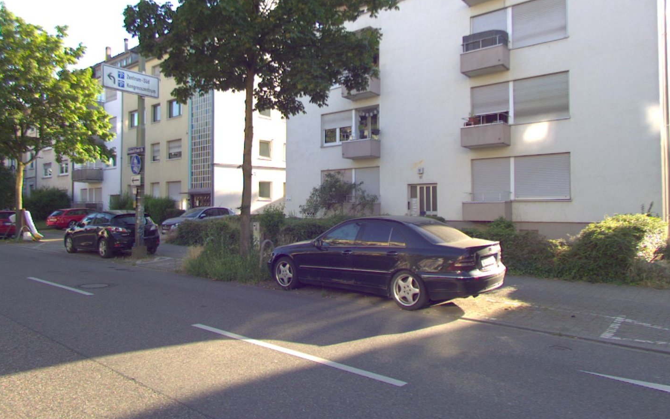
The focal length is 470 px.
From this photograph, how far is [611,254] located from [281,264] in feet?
21.3

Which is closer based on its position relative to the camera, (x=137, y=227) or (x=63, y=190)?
(x=137, y=227)

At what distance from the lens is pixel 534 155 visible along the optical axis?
57.2ft

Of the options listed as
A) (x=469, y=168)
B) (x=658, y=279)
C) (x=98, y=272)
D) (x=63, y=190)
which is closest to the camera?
(x=658, y=279)

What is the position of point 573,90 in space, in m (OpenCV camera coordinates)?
(8.26, -4.04, 16.52)

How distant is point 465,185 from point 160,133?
2226 cm

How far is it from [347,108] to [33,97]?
1434 cm

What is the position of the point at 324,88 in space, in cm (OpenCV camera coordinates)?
(-20, -219, 863)

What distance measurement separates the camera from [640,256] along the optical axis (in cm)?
978

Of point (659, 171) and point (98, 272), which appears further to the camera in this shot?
point (659, 171)

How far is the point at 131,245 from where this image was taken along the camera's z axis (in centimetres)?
1396

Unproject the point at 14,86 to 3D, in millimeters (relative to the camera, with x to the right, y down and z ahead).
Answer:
(-13962, -5180, 19633)

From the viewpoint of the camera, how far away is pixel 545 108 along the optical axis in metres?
17.2

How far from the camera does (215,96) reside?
28.4 meters

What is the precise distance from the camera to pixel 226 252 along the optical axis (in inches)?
429

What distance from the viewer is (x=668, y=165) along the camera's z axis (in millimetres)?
16430

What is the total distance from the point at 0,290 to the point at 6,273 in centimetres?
288

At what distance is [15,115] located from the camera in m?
20.1

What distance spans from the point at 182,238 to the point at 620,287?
49.4ft

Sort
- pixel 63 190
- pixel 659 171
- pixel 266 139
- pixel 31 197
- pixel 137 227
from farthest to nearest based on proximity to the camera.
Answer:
pixel 31 197 > pixel 63 190 > pixel 266 139 > pixel 659 171 > pixel 137 227

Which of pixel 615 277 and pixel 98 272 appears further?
pixel 98 272

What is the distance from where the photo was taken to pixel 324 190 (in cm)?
2191

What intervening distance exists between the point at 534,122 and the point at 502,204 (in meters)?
3.12
